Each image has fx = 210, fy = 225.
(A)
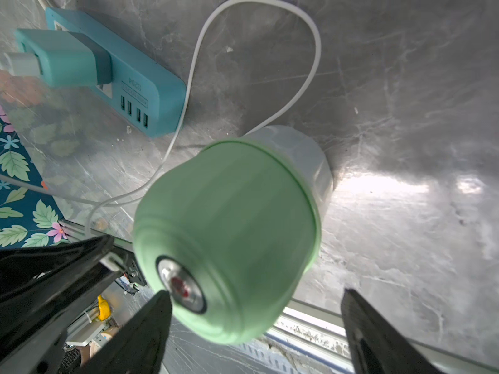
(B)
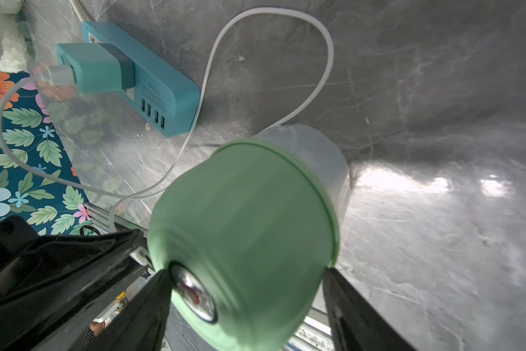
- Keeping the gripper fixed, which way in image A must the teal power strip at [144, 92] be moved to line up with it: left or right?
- Right
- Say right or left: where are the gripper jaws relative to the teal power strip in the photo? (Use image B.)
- Right
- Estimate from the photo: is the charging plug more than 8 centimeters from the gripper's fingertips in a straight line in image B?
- Yes
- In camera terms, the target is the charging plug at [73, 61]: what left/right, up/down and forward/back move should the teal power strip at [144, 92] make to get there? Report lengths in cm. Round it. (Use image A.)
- 5 centimeters left / 1 centimeter up / 2 centimeters back
